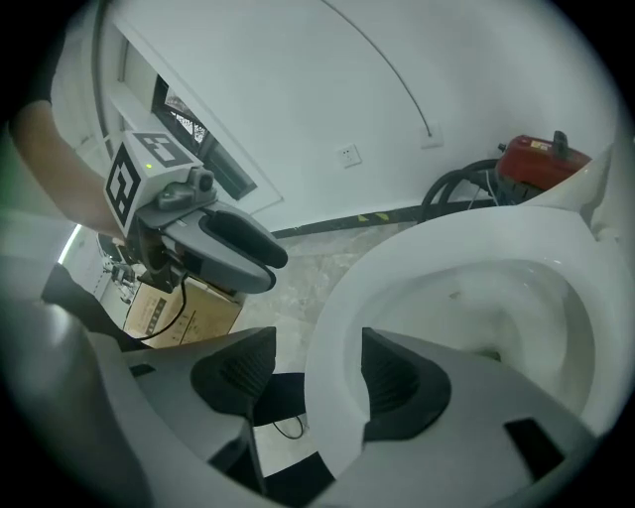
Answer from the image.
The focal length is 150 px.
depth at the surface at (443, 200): 50.1 cm
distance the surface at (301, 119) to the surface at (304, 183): 32.6 cm
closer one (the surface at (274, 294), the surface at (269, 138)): The surface at (269, 138)
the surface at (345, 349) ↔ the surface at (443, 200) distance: 68.7 cm
